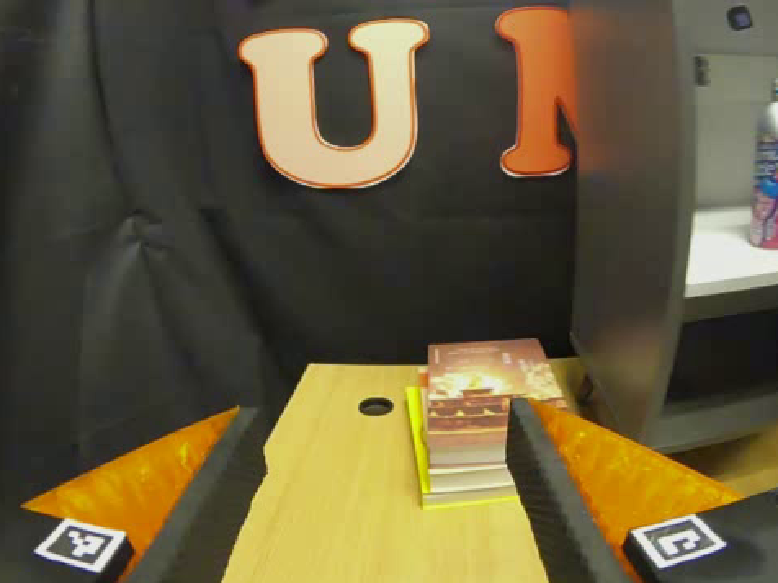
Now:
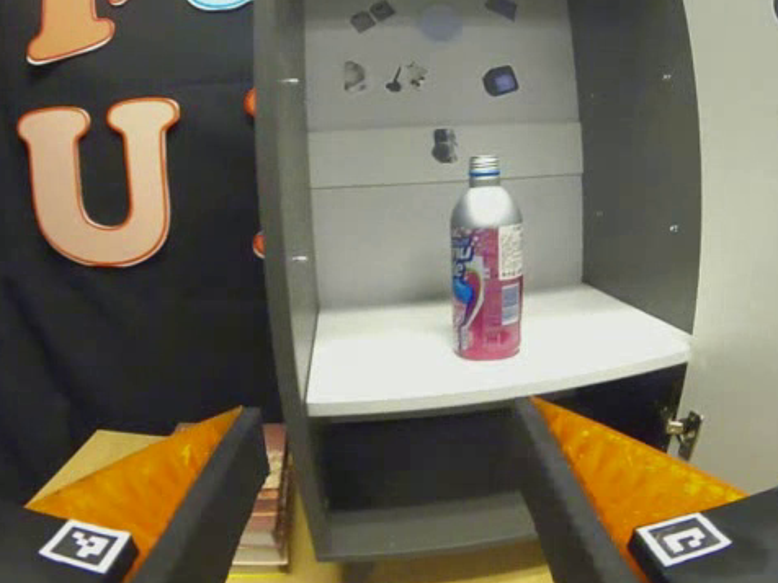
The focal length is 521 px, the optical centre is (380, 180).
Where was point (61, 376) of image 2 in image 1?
[269, 309]
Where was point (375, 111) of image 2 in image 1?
hidden
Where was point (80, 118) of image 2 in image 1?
[316, 39]
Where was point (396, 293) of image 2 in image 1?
hidden
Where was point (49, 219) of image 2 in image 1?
[276, 143]
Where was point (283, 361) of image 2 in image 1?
[684, 238]
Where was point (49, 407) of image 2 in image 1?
[252, 344]
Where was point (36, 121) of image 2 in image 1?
[262, 43]
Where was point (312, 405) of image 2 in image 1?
[688, 287]
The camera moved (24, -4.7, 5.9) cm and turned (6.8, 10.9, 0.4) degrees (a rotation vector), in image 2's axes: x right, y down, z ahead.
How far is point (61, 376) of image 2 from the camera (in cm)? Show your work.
Same point in image 1: (269, 309)
Lens distortion: too large to triangulate
Estimated depth ≈ 80.8 cm
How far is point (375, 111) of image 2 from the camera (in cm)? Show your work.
Same point in image 1: hidden, so can't triangulate
Estimated depth ≈ 64.7 cm
